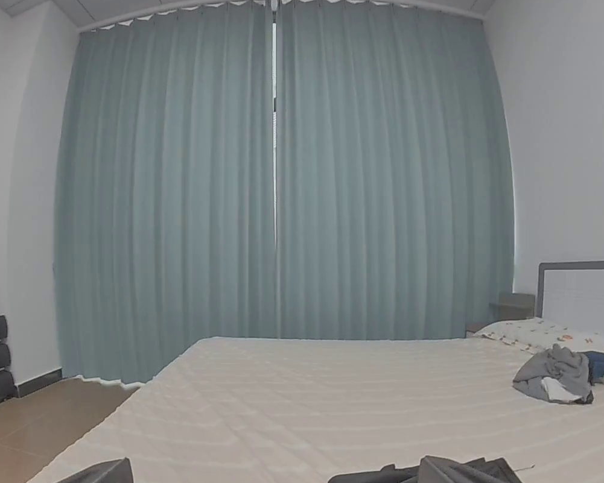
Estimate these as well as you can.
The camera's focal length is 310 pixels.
Looking through the camera, the point at (194, 100) is about 2.08 m away.
The vector from the point at (113, 337) to the point at (437, 283) has a length of 2.23 m.
Between the point at (197, 55) and the point at (113, 337), the more distant from the lens is the point at (197, 55).
From the viewpoint, the point at (141, 359) is farther than the point at (364, 357) by approximately 0.60 m.
The point at (437, 283) is at a depth of 1.98 m.
In camera coordinates, the point at (69, 262) has a depth of 1.91 m.
Measured in 3D, the distance from the point at (364, 357) to the point at (69, 262) is 2.09 m.
